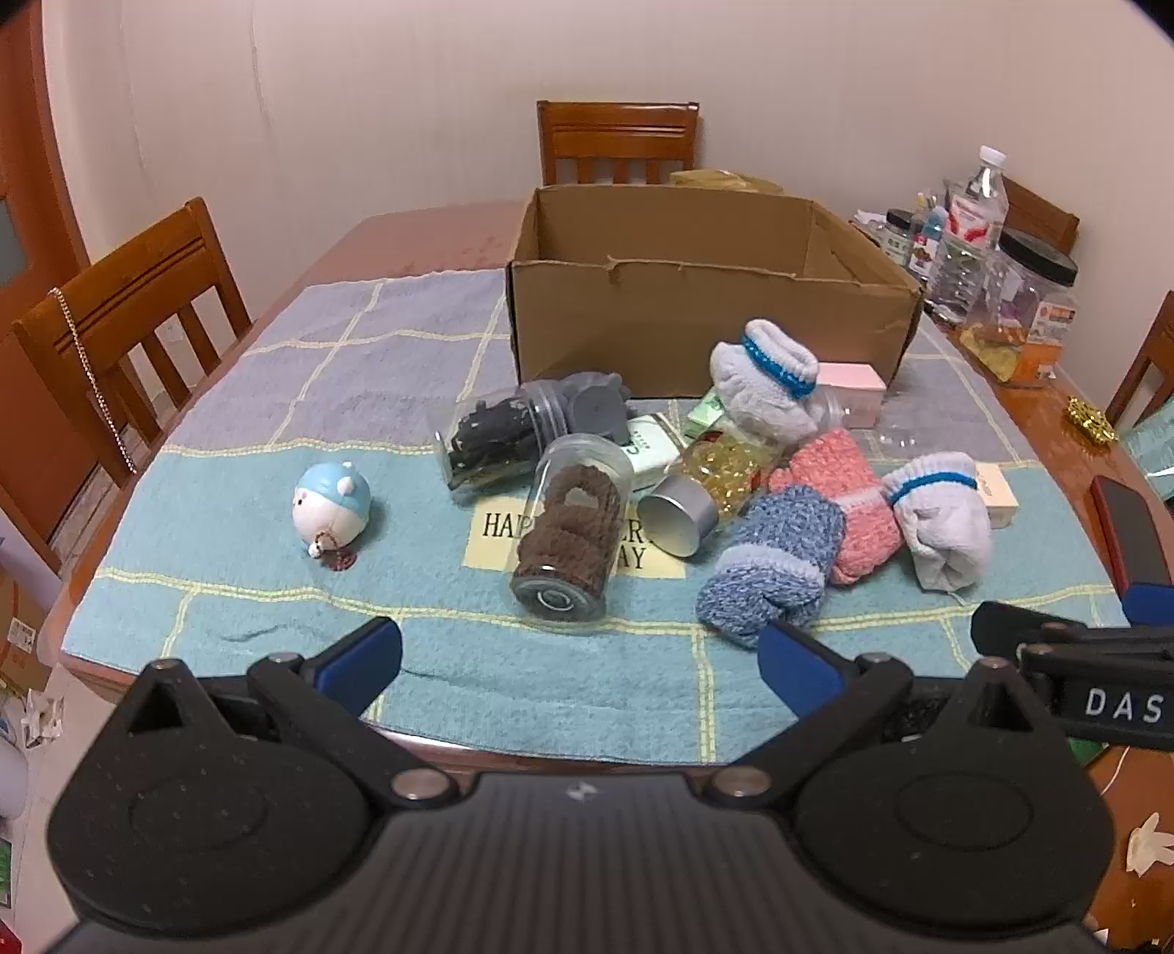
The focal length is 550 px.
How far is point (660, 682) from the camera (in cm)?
23.9
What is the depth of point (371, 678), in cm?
11.6
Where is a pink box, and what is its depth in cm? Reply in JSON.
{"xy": [858, 385], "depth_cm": 34.6}
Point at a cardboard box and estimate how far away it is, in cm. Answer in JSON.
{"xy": [629, 279], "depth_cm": 32.0}
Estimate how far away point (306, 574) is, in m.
0.282
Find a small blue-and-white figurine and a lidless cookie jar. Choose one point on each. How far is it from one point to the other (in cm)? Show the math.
Small blue-and-white figurine: at (332, 498), depth ≈ 27.4 cm
Lidless cookie jar: at (577, 505), depth ≈ 27.1 cm
Offset across the image ≈ 13.2 cm
Depth offset = 27.4 - 27.1 = 0.3 cm
Straight-line distance = sqrt(offset across the image^2 + depth offset^2) = sqrt(13.2^2 + 0.3^2) = 13.2 cm
